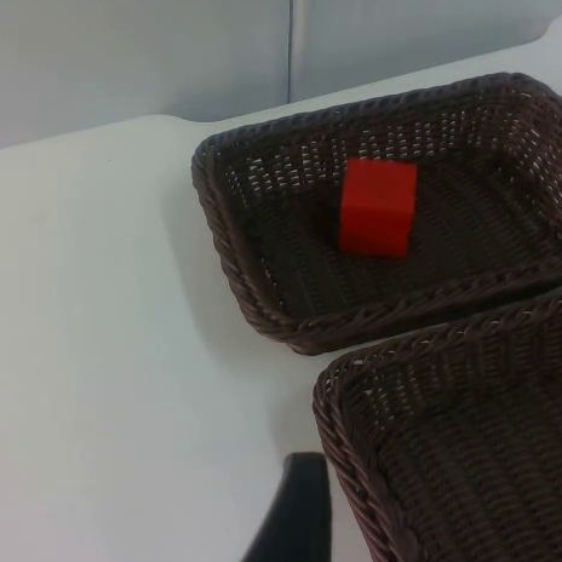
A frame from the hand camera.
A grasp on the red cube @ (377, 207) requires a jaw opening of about 5.0 centimeters.
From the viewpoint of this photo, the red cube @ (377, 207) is 50.8 centimeters away.
